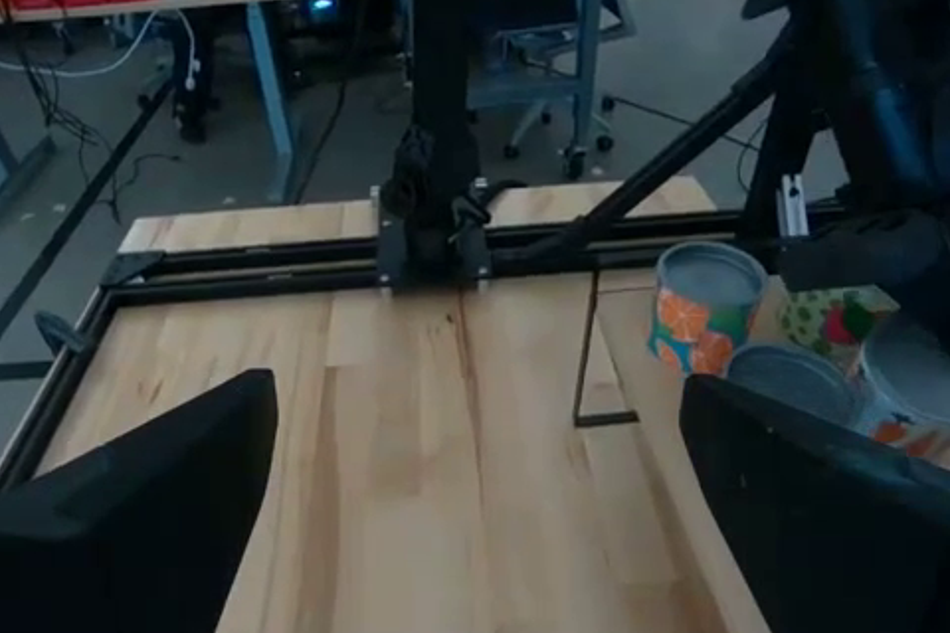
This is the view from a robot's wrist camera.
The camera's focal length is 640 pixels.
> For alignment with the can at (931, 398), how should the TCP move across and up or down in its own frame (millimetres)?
Move 239 mm to the right and 102 mm down.
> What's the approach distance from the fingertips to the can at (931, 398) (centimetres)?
18.7 cm from the fingertips.
